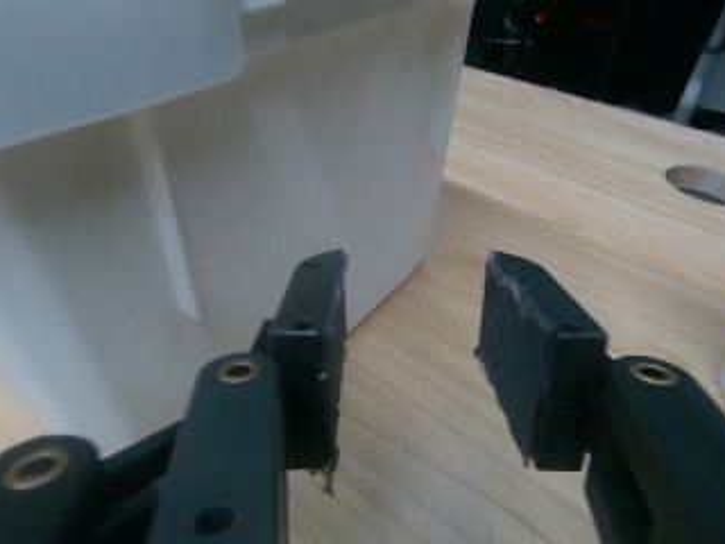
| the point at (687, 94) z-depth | 1299 millimetres |
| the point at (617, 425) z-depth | 67 millimetres |
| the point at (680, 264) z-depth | 236 millimetres |
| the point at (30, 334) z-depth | 96 millimetres |
